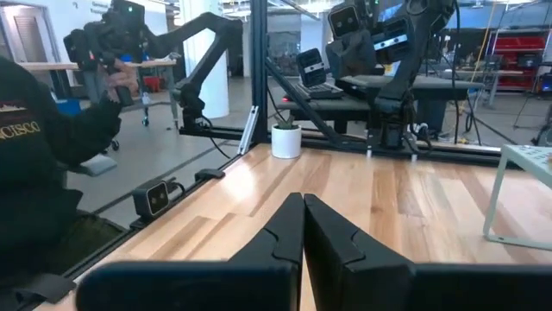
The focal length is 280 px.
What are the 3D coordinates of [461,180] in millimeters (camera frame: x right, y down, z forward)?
(379, 46, 574)

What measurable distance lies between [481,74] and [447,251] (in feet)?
16.313

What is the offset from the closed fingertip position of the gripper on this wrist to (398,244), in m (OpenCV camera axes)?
(0.154, 0.099, 0.269)

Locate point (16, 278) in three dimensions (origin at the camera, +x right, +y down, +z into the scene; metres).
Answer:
(-0.286, 0.134, 0.310)

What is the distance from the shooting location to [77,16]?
3.805 m

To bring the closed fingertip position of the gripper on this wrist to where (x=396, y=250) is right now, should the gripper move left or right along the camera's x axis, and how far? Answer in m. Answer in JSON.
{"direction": "right", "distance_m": 0.147}

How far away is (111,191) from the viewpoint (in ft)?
7.168

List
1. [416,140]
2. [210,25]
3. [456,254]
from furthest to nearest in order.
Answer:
[210,25], [416,140], [456,254]

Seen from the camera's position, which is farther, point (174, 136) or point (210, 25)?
point (174, 136)

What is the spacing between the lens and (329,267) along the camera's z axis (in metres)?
0.069

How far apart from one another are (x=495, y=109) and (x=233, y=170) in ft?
17.276

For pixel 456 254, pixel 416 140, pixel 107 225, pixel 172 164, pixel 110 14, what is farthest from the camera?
pixel 172 164

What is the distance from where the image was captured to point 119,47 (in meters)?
0.662

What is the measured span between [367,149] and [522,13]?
196.72 inches

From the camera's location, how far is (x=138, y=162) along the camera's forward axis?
2.724 meters

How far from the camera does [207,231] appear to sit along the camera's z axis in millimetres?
403

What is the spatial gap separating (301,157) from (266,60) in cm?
27.1

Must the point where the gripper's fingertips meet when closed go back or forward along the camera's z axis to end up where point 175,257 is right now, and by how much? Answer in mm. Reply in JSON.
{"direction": "forward", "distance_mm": 244}

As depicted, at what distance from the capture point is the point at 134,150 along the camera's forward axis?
304.3 cm

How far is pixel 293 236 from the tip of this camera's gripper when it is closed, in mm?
39

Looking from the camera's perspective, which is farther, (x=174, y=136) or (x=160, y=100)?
(x=160, y=100)

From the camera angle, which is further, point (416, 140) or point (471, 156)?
point (416, 140)

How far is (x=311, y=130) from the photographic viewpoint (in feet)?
2.874

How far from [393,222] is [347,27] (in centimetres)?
32.2

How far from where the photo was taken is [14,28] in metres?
3.214

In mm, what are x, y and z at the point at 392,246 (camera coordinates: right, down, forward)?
(154, 119, 374)

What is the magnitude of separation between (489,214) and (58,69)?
3.398 metres
